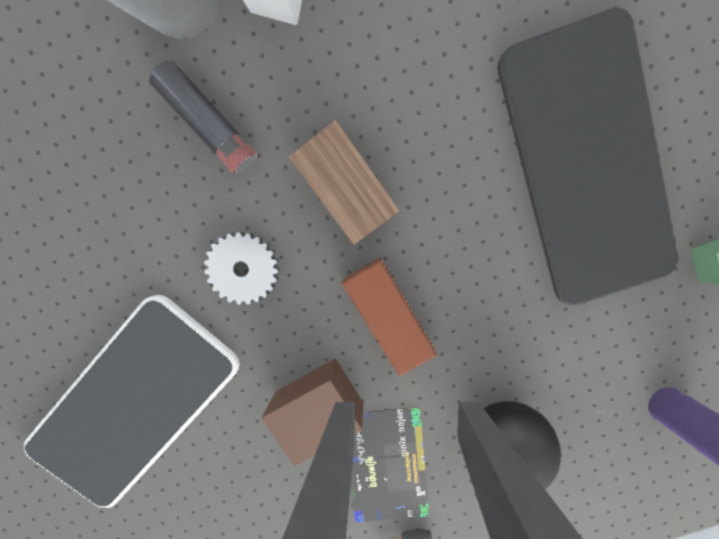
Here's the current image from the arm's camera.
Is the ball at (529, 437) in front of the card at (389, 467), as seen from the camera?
yes

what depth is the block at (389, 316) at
roughly 24.7 centimetres

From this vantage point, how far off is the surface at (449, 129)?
roughly 24.6 centimetres

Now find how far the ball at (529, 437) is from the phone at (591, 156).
roughly 16.6 centimetres

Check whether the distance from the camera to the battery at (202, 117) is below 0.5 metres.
yes

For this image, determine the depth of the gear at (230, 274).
roughly 25.6 centimetres

